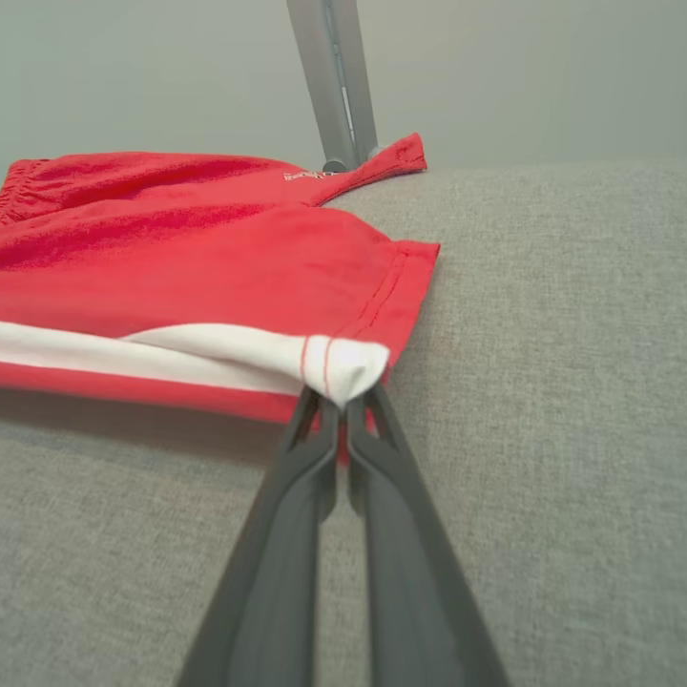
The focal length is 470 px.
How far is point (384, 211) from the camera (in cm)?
26.5
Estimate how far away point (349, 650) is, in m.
0.12
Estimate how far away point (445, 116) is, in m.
0.55
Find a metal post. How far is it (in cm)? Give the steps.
Pixel: (332, 81)
Edges: (308, 86), (367, 77)
Size in the image = sqrt((367 - 308)**2 + (86 - 77)**2) = 60 px
True size ~ 7.2 cm
Depth = focal length * true size / size in the image = 470 * 7.2 / 60 = 56.4 cm
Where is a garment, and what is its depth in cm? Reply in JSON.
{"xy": [144, 219], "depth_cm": 26.6}
